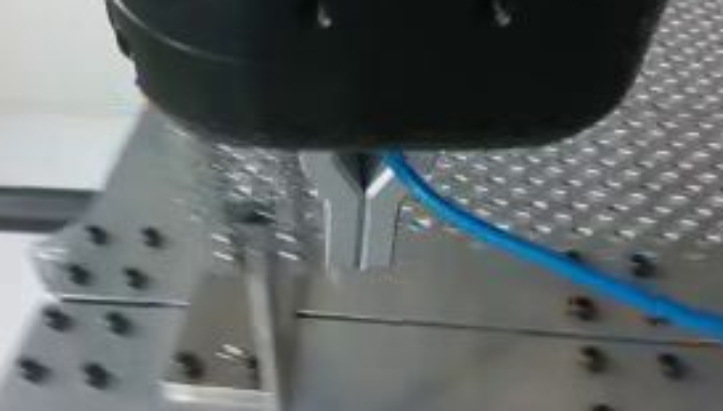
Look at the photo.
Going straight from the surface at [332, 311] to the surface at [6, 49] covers 157.6 centimetres.
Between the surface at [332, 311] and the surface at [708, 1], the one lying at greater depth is the surface at [708, 1].
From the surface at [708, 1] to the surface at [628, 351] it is 36.5 centimetres.
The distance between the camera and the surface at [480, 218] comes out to 41.3 centimetres.
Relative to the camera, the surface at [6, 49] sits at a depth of 170.0 centimetres.
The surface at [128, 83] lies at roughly 174.1 centimetres from the camera.
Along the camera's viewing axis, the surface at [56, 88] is 176.4 centimetres out.
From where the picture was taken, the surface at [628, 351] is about 35.8 centimetres away.
